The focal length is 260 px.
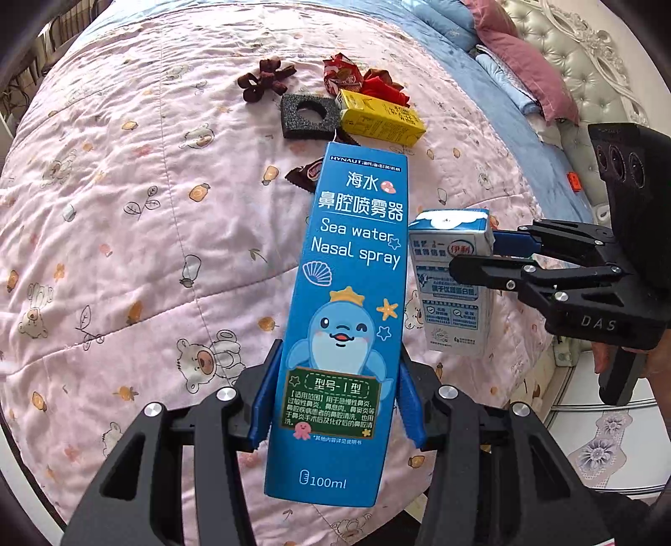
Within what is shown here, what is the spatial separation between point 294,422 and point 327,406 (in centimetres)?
1.4

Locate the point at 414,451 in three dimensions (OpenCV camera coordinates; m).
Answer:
(0.083, 0.182, 0.222)

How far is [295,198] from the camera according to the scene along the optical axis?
23.6 centimetres

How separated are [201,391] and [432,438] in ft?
0.568

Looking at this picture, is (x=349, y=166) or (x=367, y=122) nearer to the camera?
(x=349, y=166)

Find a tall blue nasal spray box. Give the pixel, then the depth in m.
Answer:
[352,261], 0.107 m

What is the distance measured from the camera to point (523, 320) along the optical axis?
0.337m

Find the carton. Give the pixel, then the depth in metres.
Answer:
(451,303), 0.168 metres

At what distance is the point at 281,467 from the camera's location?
0.078 m

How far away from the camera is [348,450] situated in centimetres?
8.2

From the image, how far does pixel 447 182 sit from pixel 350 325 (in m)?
0.329

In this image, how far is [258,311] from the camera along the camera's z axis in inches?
7.98

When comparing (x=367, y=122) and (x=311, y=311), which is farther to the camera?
(x=367, y=122)

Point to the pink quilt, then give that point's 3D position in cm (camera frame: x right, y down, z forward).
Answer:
(126, 252), at (-17.8, -2.4, 16.5)

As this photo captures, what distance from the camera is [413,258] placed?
6.54 inches

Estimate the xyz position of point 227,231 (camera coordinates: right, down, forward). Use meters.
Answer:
(-0.093, -0.042, 0.203)

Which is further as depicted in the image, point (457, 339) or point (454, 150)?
point (454, 150)

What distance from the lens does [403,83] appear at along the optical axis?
1.254 feet

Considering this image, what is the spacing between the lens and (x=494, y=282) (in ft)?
0.405

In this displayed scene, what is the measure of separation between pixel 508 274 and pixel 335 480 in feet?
0.425
